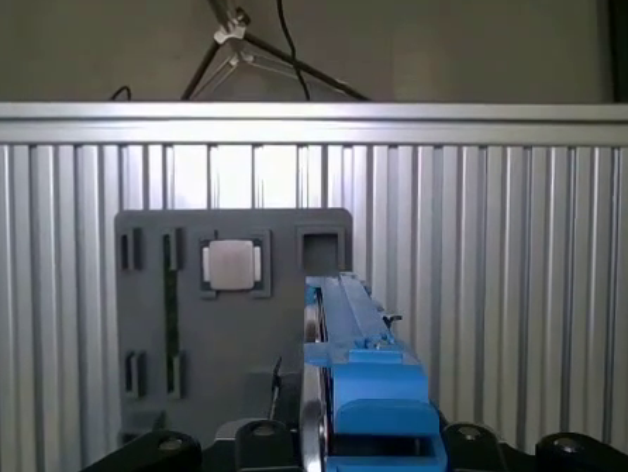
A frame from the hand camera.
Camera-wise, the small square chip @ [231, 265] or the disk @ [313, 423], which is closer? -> disk
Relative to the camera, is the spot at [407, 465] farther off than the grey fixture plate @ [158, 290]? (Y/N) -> N
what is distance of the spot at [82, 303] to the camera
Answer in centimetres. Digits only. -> 48.9
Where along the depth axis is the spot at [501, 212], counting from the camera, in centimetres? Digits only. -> 49.3
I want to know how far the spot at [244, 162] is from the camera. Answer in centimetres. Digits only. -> 48.3
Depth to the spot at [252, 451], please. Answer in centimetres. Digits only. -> 9.5
